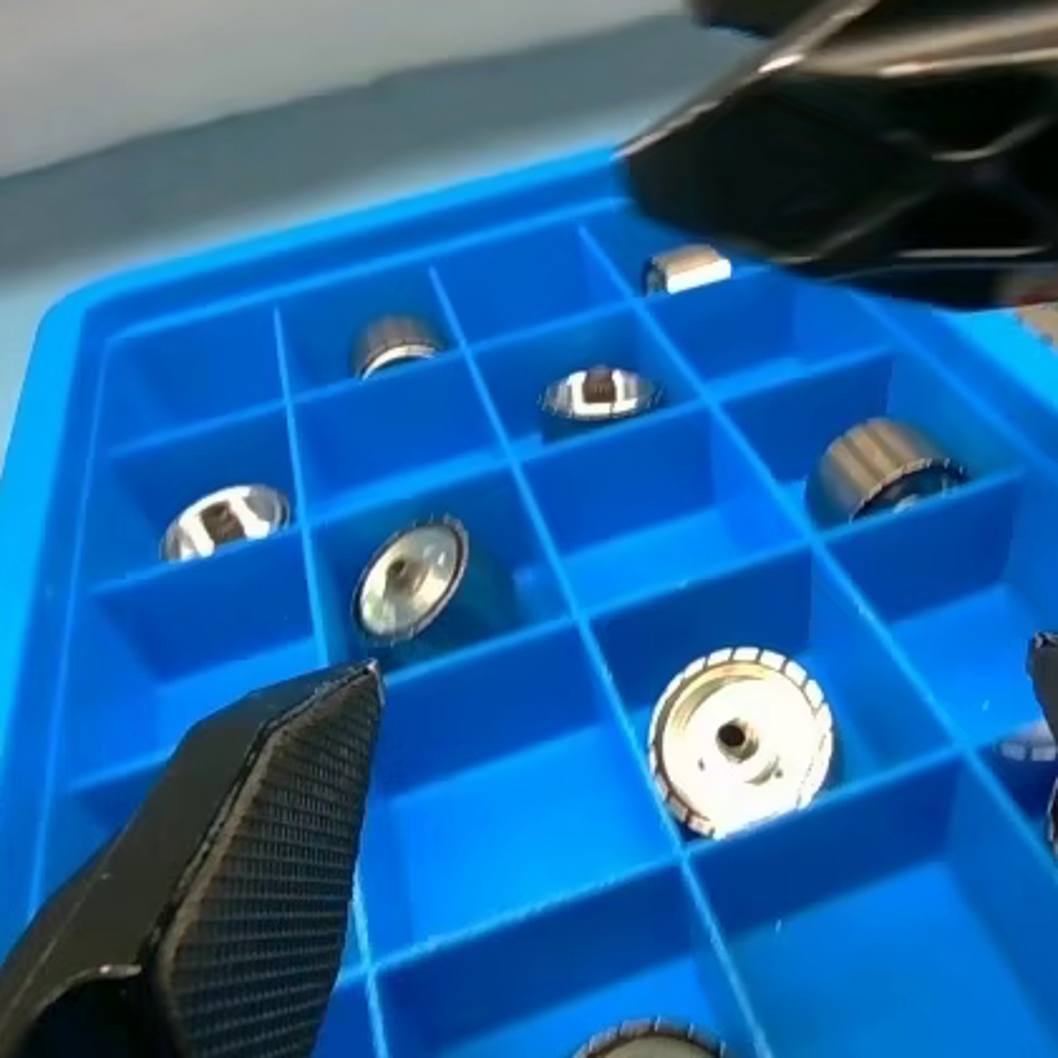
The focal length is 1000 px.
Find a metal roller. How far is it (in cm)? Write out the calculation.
Pixel: (880, 464)
Endpoints: (807, 491), (935, 445)
Span in the image = sqrt((935 - 807)**2 + (491 - 445)**2) = 136 px
Real span ~ 3.2 cm
Distance from the camera = focal length * real span / span in the image = 1000 * 3.2 / 136 = 23.5 cm
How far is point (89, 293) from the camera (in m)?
0.294
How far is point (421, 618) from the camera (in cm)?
22.4
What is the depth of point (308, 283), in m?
0.307
